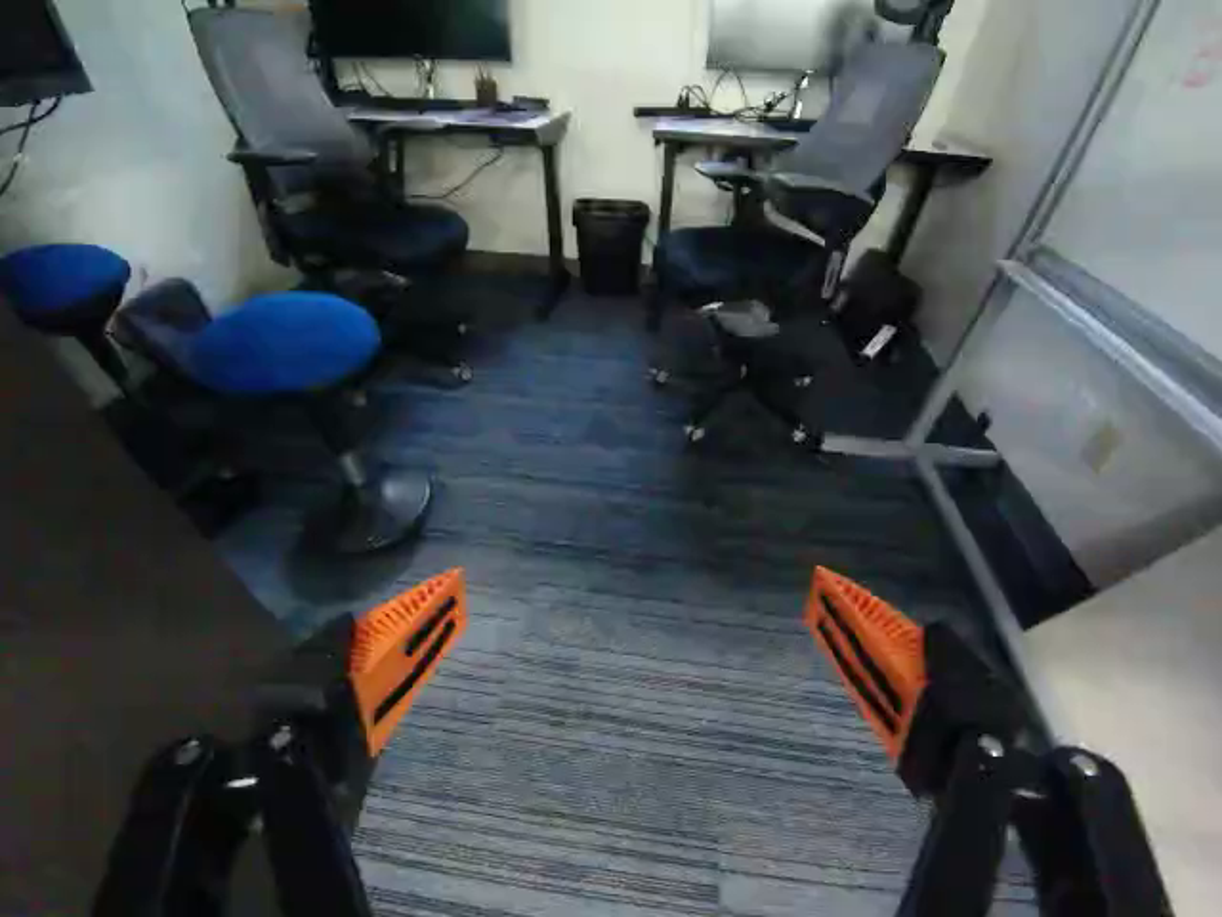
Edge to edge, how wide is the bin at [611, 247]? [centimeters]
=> 31.4cm or so.
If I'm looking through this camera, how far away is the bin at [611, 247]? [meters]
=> 2.238m, roughly.
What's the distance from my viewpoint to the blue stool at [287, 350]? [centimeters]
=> The depth is 81.1cm.
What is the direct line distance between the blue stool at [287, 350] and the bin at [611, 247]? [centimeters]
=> Straight line: 177.0cm.
